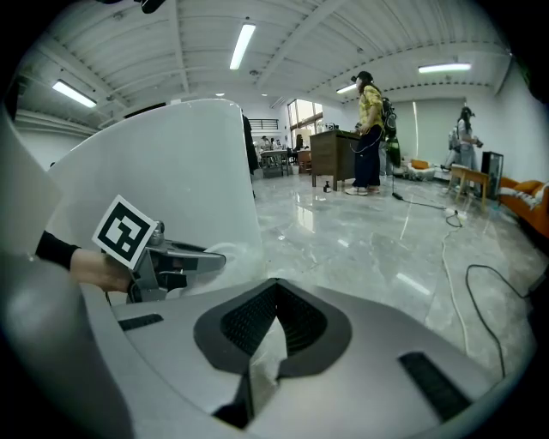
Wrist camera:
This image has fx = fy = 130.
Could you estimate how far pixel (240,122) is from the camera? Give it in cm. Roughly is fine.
29 cm.
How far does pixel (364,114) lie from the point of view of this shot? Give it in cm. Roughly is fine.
98 cm.
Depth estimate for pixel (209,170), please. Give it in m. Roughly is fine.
0.28 m.
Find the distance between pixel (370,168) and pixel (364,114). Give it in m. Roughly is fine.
0.59 m.
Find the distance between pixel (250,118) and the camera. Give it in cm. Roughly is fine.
456 cm.
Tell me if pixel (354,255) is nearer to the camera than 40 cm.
No.
